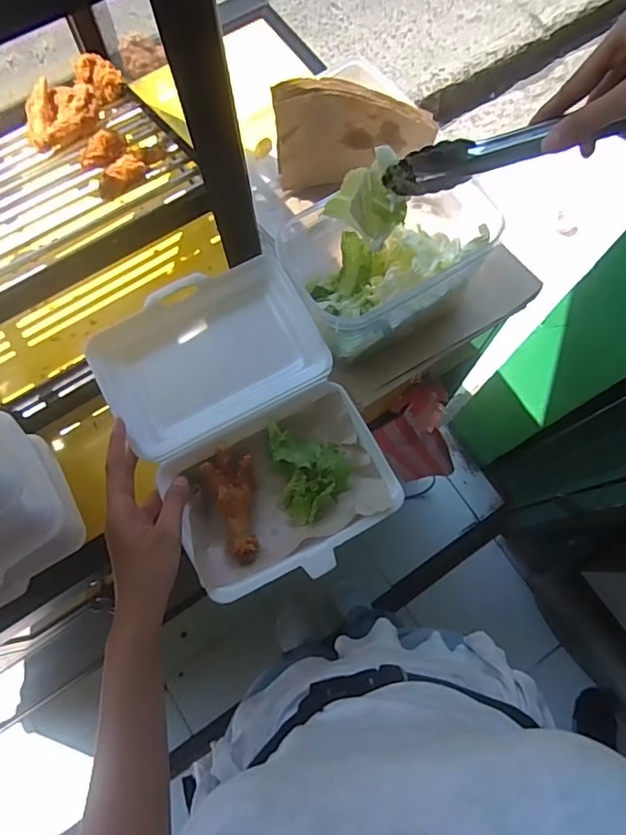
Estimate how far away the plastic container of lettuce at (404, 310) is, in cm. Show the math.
Edge pixels: (304, 301), (490, 196)
Real size ≈ 22.6 cm
Apparent size = √((490 − 304)² + (301 − 196)²) = 214 px
Focal length ≈ 510 px
Depth = focal length × real size / apparent size = 510 × 22.6 / 214 = 53.9 cm
